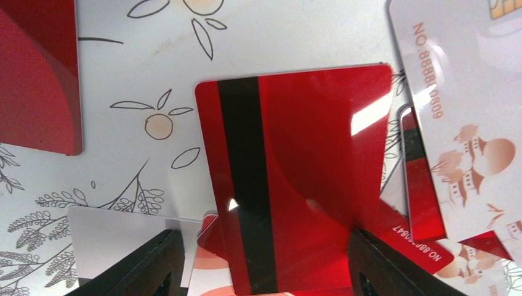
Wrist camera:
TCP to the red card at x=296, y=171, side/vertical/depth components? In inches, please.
Right 0.4in, then up 1.1in, then forward 0.1in
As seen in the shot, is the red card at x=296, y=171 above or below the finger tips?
Above
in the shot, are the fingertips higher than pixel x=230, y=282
Yes
